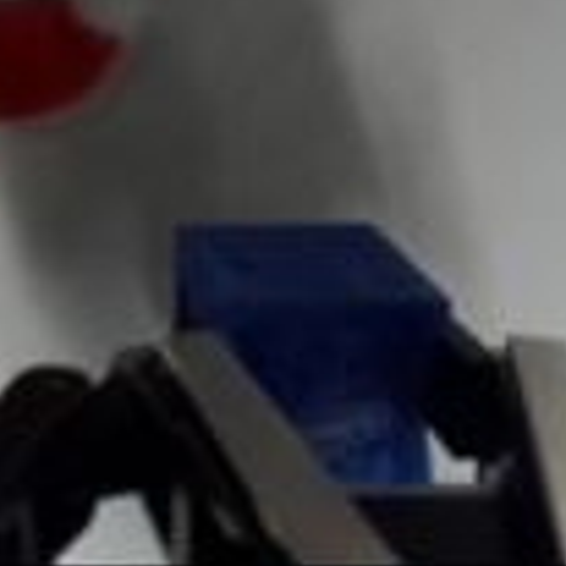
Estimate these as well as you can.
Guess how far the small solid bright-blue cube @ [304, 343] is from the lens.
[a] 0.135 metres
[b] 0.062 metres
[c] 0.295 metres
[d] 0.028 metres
a
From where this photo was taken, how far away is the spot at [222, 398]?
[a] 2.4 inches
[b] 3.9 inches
b
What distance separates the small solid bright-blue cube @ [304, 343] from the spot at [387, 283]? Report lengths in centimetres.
2.2 centimetres
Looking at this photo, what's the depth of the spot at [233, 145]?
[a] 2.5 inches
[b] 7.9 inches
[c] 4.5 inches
b
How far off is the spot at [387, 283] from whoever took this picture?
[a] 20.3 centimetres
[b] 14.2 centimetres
b
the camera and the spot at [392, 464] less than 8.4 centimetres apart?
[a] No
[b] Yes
a
